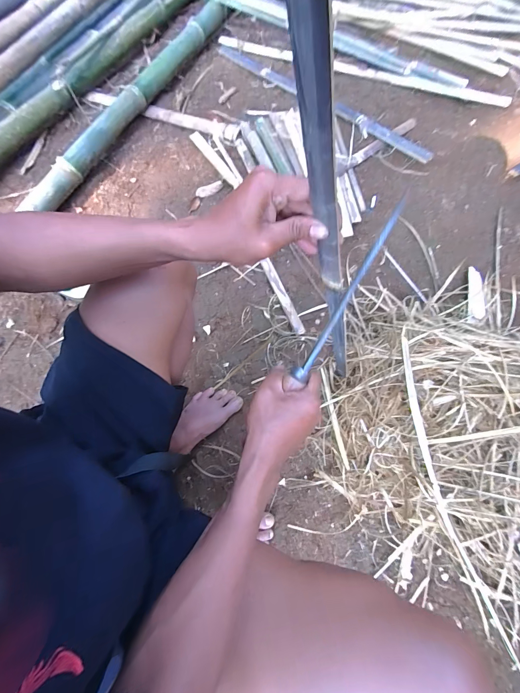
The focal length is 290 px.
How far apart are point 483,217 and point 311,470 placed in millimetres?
826

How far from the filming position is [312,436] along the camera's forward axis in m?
0.650

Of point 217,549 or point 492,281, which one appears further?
point 492,281

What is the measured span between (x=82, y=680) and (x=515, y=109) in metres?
1.555

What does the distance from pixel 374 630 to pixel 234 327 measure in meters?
0.592

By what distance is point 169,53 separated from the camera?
39.56 inches

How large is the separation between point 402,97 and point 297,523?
4.196 ft

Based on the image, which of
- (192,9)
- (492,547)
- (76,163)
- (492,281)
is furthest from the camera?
(192,9)

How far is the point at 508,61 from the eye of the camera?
0.998 meters

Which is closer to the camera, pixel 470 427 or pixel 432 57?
pixel 470 427

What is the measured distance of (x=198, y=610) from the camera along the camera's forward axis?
25.1 centimetres

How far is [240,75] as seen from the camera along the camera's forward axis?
104.1 cm

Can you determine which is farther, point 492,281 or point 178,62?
point 178,62

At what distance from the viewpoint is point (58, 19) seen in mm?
980

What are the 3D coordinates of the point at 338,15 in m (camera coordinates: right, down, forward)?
(0.264, -1.119, 0.997)

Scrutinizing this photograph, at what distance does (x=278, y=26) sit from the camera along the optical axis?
1.110 meters

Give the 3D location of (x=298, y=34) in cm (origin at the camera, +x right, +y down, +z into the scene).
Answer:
(1.9, -15.7, 14.9)

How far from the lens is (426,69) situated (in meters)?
0.971

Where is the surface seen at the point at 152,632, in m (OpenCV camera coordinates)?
(-0.089, 0.237, 0.244)

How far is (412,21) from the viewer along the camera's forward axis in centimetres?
104.6

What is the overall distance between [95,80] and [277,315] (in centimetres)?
109.5

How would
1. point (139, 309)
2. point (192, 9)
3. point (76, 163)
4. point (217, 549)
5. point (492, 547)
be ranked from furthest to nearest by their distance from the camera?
point (192, 9) → point (76, 163) → point (492, 547) → point (139, 309) → point (217, 549)

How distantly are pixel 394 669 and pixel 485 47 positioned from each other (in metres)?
1.631
